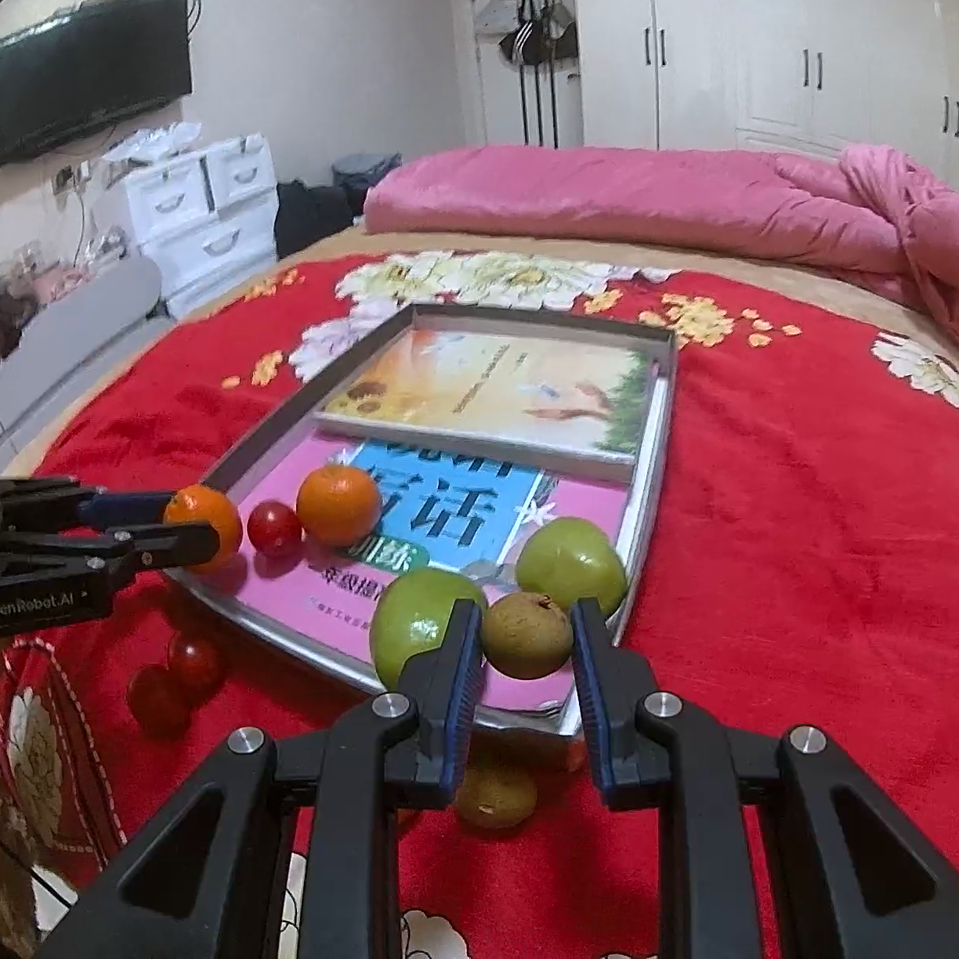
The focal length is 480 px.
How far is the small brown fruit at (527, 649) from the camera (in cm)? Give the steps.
Real size ≈ 2.1 cm
Edges: (527, 591), (527, 681)
Apparent size = 681 - 591 = 90 px
Depth = focal length × real size / apparent size = 480 × 2.1 / 90 = 11.2 cm
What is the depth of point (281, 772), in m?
0.061
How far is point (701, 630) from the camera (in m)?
0.181
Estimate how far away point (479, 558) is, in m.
0.217
